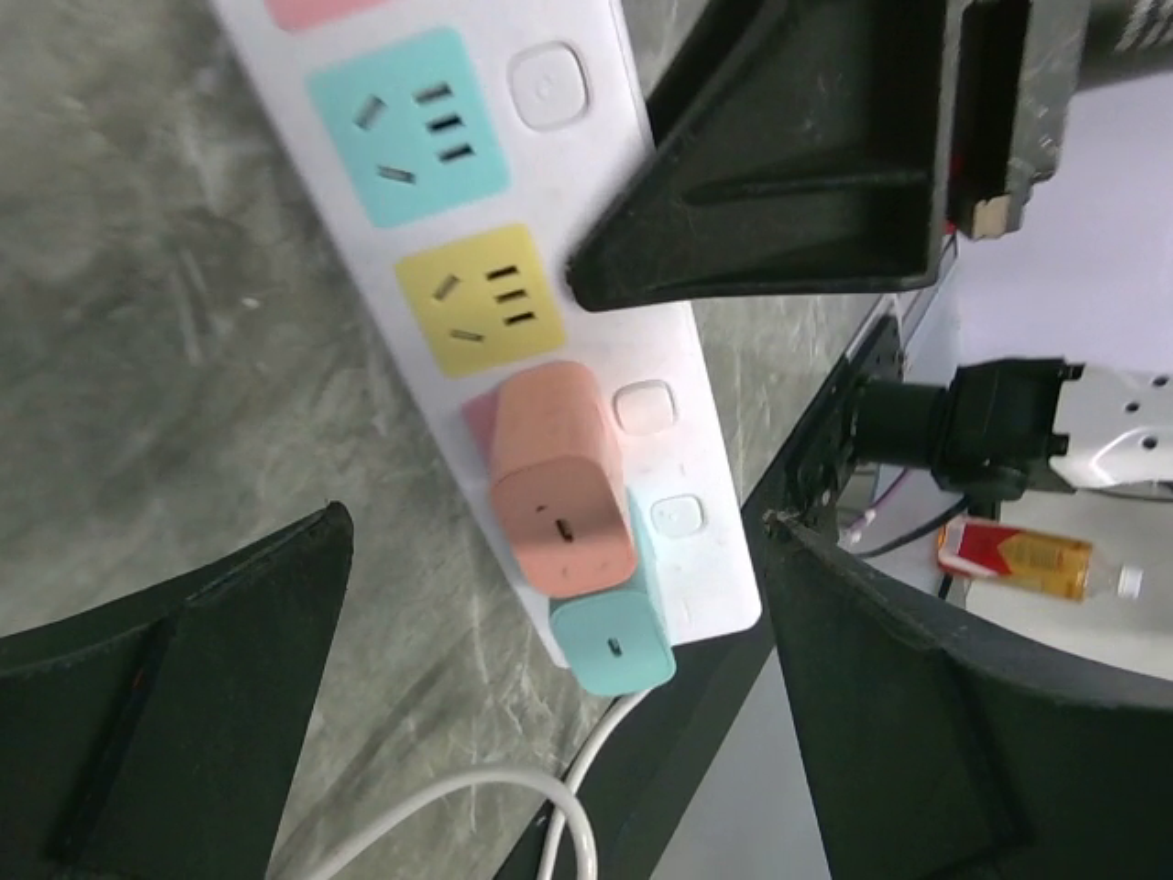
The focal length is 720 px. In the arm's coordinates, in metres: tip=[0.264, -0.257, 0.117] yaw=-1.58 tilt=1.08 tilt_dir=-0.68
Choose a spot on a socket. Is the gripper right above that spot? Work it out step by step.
Socket: pixel (400, 109)
Where the gripper would land: (504, 518)
Error right in the image ~ -0.015 m
Error up in the image ~ 0.087 m
Image right, in the arm's axes = (cos(yaw), sin(yaw)) = (cos(-1.58), sin(-1.58)) = (-0.009, -1.000)
Image up, in the arm's axes = (-sin(yaw), cos(yaw)) = (1.000, -0.009)
Move = error right * image right + error up * image up = -0.015 * (-0.009, -1.000) + 0.087 * (1.000, -0.009) = (0.087, 0.014) m
New position = tip + move = (0.264, -0.257) + (0.087, 0.014) = (0.351, -0.243) m
Distance to move = sqrt(0.087**2 + 0.014**2) = 0.088 m
Lined up (within 0.02 m)? 0.088 >= 0.02, so no
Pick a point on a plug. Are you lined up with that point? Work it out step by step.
Plug: pixel (556, 462)
Where the gripper would land: (504, 518)
Error right in the image ~ 0.005 m
Error up in the image ~ 0.013 m
Image right, in the arm's axes = (cos(yaw), sin(yaw)) = (cos(-1.58), sin(-1.58)) = (-0.009, -1.000)
Image up, in the arm's axes = (-sin(yaw), cos(yaw)) = (1.000, -0.009)
Move = error right * image right + error up * image up = 0.005 * (-0.009, -1.000) + 0.013 * (1.000, -0.009) = (0.013, -0.005) m
New position = tip + move = (0.264, -0.257) + (0.013, -0.005) = (0.277, -0.262) m
Distance to move = sqrt(0.013**2 + (-0.005)**2) = 0.014 m
Lined up (within 0.02 m)? 0.014 < 0.02, so yes
